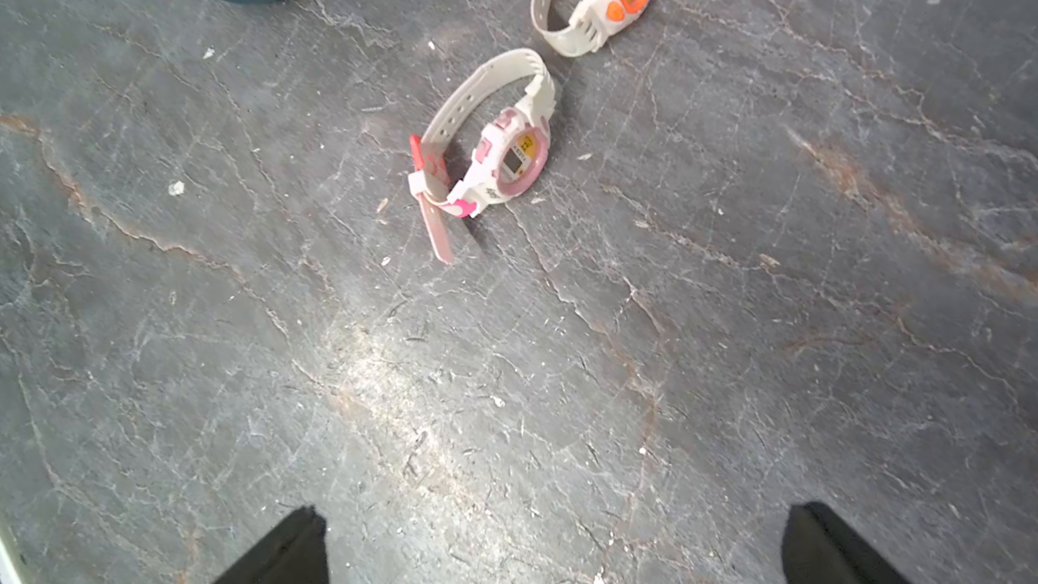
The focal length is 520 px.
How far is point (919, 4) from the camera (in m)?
0.19
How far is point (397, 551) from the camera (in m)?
0.20
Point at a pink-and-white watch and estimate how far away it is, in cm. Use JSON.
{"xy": [510, 155], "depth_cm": 18.6}
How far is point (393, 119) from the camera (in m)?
0.22
